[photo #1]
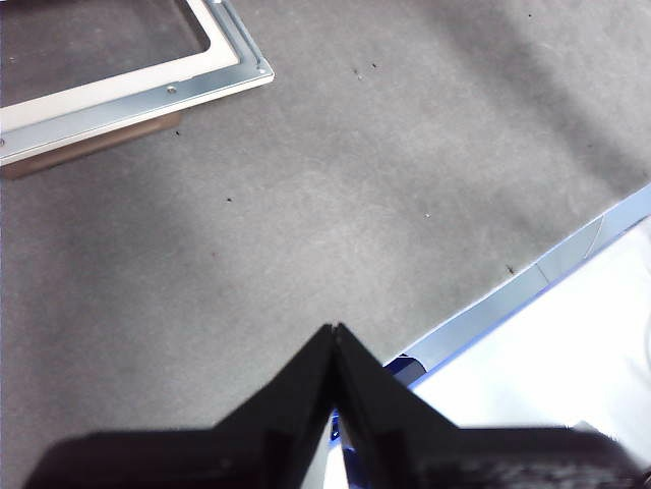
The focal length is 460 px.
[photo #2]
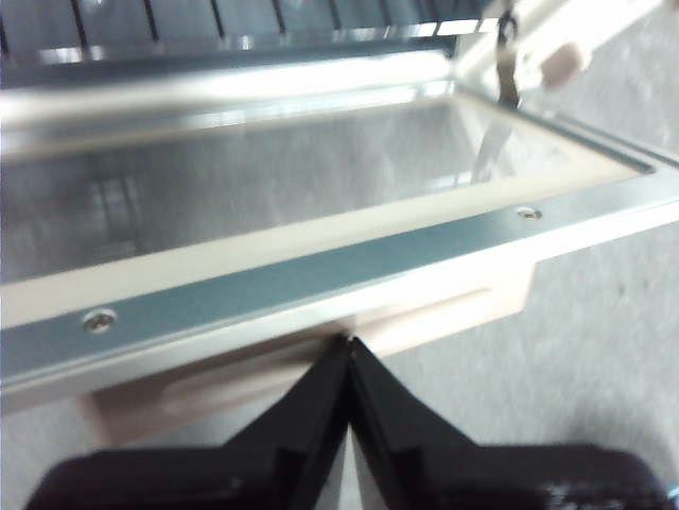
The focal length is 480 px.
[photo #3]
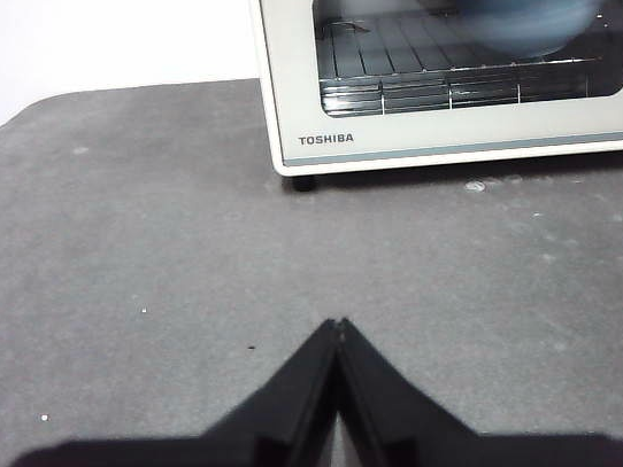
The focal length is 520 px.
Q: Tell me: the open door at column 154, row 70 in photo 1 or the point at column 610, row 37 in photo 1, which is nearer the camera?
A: The open door at column 154, row 70 in photo 1
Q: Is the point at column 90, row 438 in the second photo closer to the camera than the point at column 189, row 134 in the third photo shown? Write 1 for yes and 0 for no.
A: 1
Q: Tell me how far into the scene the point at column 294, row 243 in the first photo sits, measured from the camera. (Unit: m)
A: 0.391 meters
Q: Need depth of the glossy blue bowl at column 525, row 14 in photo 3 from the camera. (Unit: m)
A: 0.349 meters
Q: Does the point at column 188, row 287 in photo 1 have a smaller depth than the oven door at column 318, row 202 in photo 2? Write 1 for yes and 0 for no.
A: 0
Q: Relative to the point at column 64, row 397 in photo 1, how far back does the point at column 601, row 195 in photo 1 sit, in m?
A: 0.209 meters
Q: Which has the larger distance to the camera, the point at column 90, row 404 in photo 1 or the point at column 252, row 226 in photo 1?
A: The point at column 252, row 226 in photo 1
